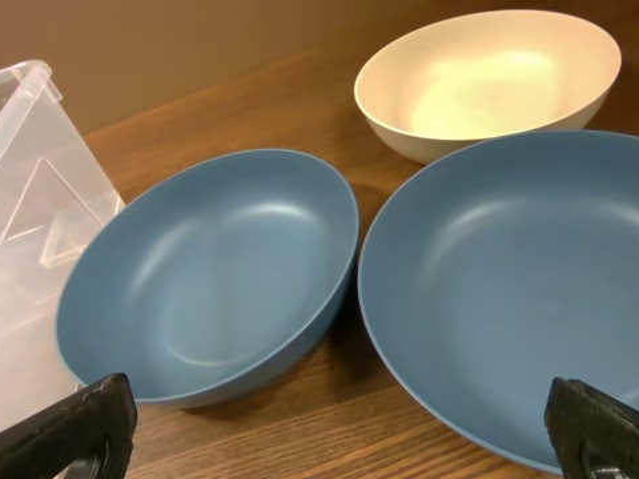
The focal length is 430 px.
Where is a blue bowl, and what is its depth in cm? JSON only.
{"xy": [203, 294], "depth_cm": 31.1}
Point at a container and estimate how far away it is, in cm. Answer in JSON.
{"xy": [25, 200], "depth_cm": 27.9}
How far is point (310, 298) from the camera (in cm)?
28.5
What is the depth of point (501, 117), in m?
0.368
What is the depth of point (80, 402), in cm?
7.6
